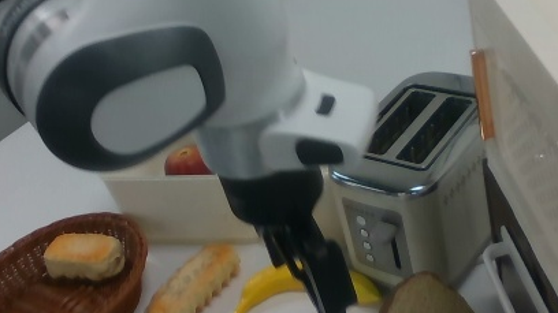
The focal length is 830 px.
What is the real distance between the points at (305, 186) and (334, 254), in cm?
5.3
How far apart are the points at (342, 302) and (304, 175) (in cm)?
10.4
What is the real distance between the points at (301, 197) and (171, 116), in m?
0.147
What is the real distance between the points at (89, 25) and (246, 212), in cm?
19.5
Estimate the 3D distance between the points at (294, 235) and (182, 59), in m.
0.191
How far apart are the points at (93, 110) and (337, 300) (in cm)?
25.3
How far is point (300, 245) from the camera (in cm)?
61.6
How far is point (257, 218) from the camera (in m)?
0.604
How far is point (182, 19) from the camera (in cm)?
48.7
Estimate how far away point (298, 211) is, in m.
0.604
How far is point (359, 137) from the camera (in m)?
0.547
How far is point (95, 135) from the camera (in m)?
0.475
